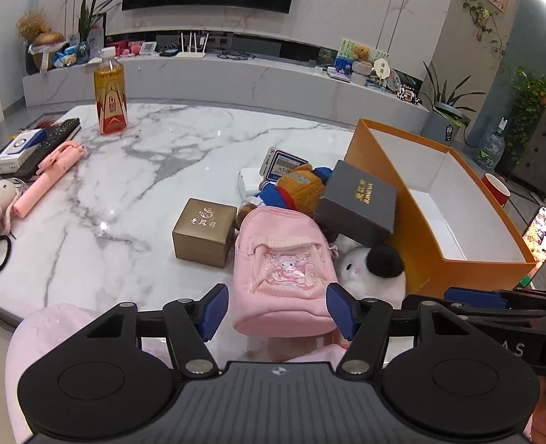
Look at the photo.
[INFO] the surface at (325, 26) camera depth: 1.46 metres
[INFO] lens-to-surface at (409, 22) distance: 1.35 metres
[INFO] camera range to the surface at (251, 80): 1.54 metres
